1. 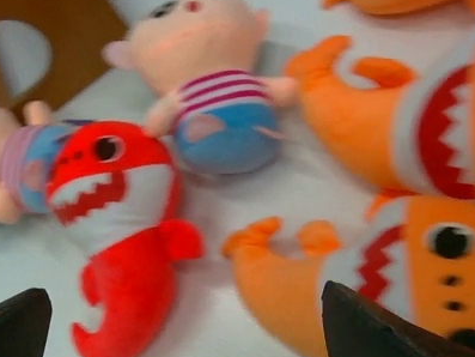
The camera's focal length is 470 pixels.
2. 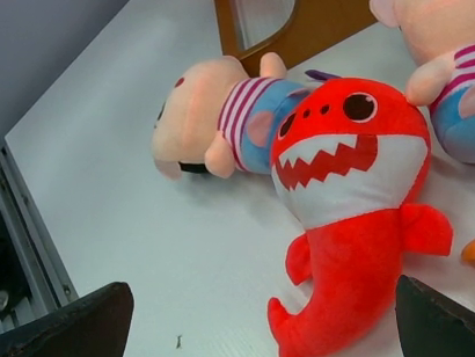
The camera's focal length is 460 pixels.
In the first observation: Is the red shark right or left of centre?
left
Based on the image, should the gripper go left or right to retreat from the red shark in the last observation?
left
